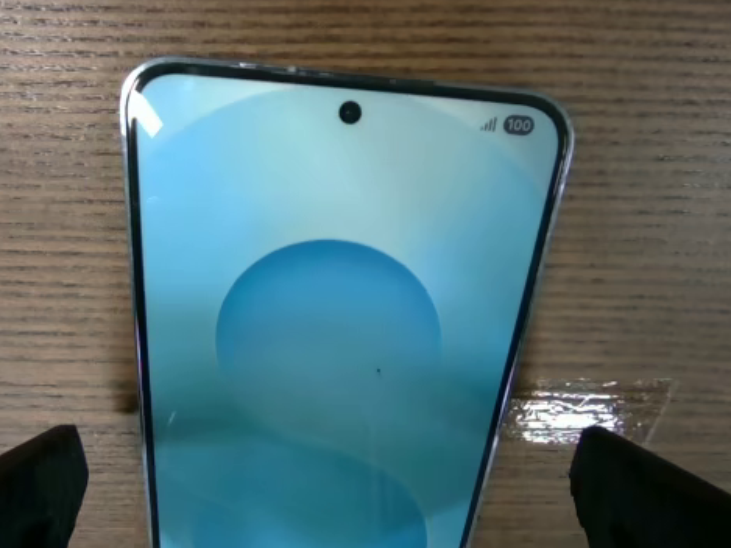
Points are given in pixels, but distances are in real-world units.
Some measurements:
d(the point at (381, 81), the point at (653, 290)): 68 mm.
Euclidean the point at (292, 305)–the point at (45, 495): 51 mm.
sensor-to-point at (292, 305) distance: 90 mm.
the point at (45, 495) z-depth: 79 mm.
